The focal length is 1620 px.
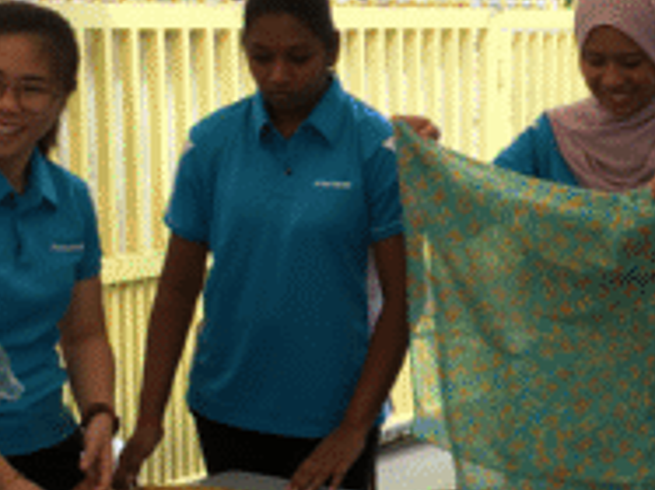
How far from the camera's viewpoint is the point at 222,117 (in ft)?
10.6

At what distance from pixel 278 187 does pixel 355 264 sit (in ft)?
0.68

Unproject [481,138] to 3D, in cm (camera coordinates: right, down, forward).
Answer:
(73, -51, 773)

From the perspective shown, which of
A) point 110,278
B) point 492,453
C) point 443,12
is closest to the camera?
point 492,453

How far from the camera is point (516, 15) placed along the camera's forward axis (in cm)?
771

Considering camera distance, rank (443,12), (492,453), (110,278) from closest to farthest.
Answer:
(492,453)
(110,278)
(443,12)

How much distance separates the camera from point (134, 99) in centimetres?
629

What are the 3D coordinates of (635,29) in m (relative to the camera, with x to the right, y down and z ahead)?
(0.54, -0.38, 2.80)

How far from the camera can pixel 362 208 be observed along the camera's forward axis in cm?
311

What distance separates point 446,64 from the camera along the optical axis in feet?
24.6

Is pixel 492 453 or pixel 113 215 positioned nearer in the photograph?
pixel 492 453

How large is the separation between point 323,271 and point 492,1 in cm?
482

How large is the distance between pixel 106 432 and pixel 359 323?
533mm

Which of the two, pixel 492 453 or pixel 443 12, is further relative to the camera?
pixel 443 12

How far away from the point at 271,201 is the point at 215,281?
20 centimetres

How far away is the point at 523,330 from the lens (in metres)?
2.87

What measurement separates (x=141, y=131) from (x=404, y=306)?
3410 mm

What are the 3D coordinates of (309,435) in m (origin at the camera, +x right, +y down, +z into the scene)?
(-0.03, 0.37, 3.19)

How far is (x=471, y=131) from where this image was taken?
7.66m

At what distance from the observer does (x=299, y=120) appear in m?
3.16

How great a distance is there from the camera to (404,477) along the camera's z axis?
676 centimetres

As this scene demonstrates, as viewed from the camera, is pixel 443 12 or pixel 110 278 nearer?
pixel 110 278

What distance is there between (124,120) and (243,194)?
331 cm
